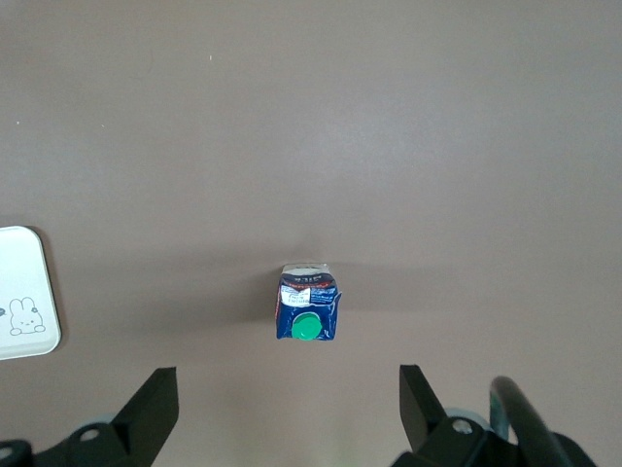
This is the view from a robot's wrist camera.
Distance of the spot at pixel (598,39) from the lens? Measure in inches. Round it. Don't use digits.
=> Twenty-three inches.
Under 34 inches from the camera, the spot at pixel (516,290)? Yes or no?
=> Yes.
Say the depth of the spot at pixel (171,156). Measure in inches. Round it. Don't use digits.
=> Twenty-four inches.
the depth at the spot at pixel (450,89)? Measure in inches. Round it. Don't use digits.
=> Twenty-three inches.
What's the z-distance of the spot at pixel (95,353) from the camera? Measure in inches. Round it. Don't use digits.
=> Twenty-five inches.
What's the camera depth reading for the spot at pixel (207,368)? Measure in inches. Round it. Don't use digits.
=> Twenty-five inches.
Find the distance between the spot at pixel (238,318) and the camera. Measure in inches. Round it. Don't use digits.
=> Twenty-five inches.
